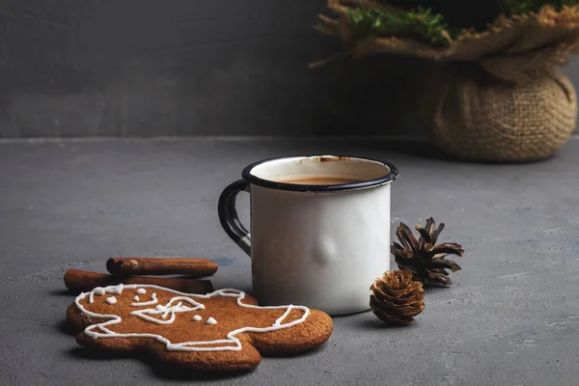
Am I right that the pine cone at column 425, row 254 is wider than 0.06 m? True or false?
false

How wide is the small pine cone at column 397, row 297, for grasping purposes? (Unit: m)
0.029

open gripper how much for the white enamel mug? (Unit: m)
0.080

Need depth of the white enamel mug from the camera. (Unit: m)
0.682

